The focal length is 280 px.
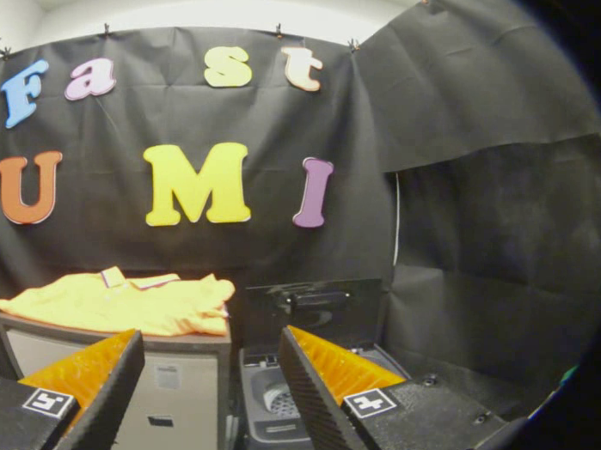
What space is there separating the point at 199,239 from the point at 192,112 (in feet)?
1.758

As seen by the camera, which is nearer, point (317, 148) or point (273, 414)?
point (273, 414)

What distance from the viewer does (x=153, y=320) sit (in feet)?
1.102

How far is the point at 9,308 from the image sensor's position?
22.5cm

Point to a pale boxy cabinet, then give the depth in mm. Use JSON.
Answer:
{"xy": [166, 406], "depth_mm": 310}

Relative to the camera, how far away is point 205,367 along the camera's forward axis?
0.322 meters

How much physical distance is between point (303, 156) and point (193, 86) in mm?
523

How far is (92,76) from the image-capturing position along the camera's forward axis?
70.9cm

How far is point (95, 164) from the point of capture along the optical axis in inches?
29.82

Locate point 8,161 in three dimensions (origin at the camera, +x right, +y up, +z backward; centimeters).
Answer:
(-111.9, 31.5, -59.6)

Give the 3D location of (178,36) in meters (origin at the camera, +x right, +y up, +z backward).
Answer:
(-0.428, 0.934, -0.821)

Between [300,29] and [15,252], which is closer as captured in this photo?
[15,252]

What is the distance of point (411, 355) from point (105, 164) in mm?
1427

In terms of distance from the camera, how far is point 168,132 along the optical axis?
0.841m

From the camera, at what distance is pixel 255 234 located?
3.247 ft

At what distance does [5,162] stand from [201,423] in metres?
1.252

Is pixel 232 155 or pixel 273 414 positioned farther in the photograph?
pixel 232 155

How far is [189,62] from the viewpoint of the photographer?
2.795 feet

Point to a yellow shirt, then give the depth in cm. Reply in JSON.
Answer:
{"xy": [119, 304], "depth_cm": 38.0}

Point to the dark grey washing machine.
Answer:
(271, 436)
